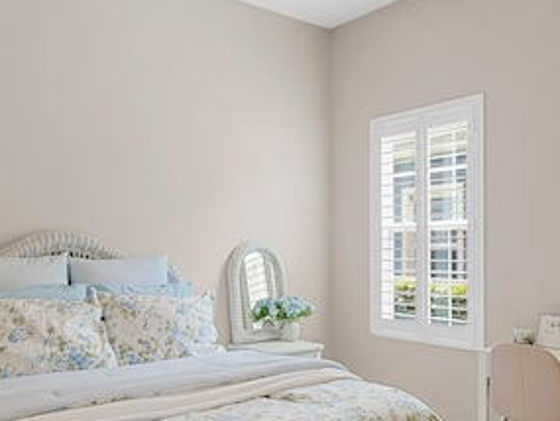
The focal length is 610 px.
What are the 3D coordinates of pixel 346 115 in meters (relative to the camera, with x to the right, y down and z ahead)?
(0.49, -0.69, 4.60)

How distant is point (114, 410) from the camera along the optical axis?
1.88 m

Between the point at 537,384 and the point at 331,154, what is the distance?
2.46 metres

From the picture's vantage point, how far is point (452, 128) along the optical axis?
12.5ft

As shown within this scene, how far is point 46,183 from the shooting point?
3.40 m

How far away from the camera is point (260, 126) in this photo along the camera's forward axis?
4.34m

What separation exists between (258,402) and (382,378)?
230cm

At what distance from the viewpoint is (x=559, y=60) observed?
10.9 ft

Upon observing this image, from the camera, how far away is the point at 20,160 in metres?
3.33

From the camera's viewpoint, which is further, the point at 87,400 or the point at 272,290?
the point at 272,290

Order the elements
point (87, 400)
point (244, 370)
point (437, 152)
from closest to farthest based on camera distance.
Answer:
1. point (87, 400)
2. point (244, 370)
3. point (437, 152)

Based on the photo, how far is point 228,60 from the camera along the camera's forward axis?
13.8 feet

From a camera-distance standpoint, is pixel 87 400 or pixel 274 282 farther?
pixel 274 282

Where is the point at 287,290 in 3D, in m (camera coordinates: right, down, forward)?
(0.06, 0.58, 4.36)

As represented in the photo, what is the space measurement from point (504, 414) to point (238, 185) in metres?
2.22

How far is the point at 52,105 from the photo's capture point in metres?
3.46

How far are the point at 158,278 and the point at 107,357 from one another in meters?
0.88

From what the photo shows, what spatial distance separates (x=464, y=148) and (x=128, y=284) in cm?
213

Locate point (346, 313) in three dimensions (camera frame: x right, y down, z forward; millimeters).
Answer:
(496, 771, 4477)

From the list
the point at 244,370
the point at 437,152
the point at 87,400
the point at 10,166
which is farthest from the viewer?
the point at 437,152

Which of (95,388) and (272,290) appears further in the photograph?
(272,290)

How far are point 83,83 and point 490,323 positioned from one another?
8.93 ft

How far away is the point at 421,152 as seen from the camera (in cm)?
399
